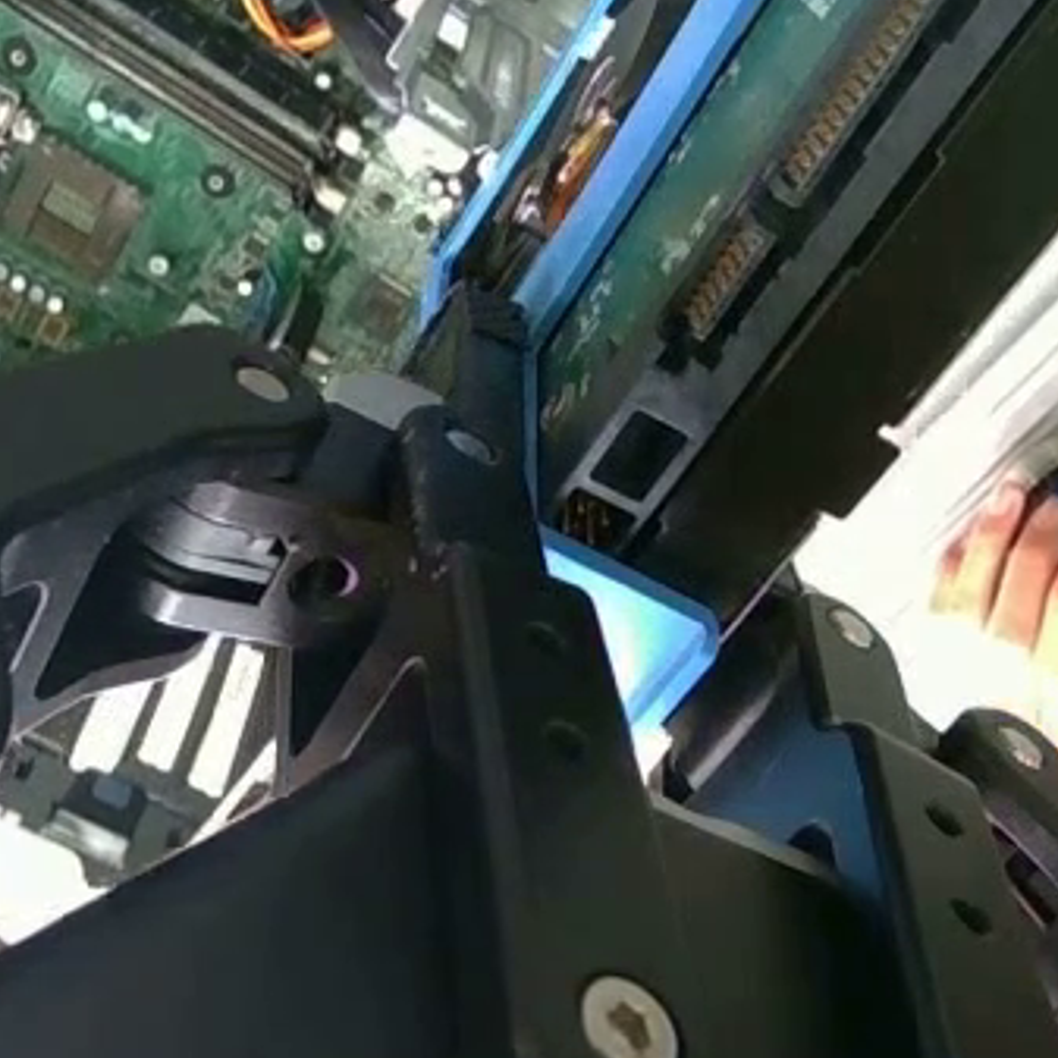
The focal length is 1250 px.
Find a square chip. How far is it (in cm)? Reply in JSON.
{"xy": [80, 211], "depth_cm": 43.7}
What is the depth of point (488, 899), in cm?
6.7
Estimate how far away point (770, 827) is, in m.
0.11
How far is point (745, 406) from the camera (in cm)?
12.1
